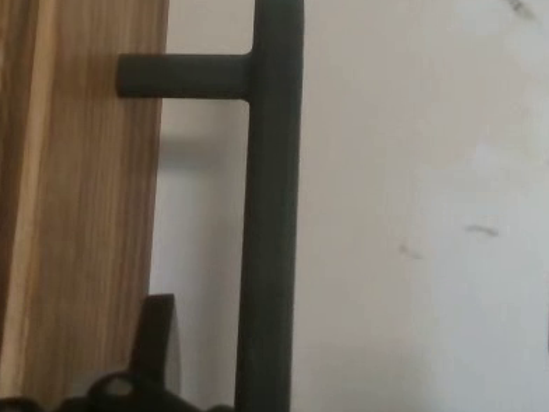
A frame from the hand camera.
Operator: What's the as-the-crow-flies distance from the surface at 2,95 to the handle at 269,213 (centimetres)?
Robot: 8.7 cm.
Operator: Distance between the surface at 109,154 and the short post at 179,74 please
Report lengths in centimetres.
Robot: 3.1 cm.
Operator: Could you estimate how far the short post at 179,74 is from the camera (centimetres)?
Robot: 24.8 cm.
Operator: Give the depth of the surface at 56,355 relative to the camera. Report lengths in centimetres.
Robot: 20.4 cm.
Operator: So how far away from us is the handle at 269,213 in this picture (centimetres)?
Robot: 24.1 cm.
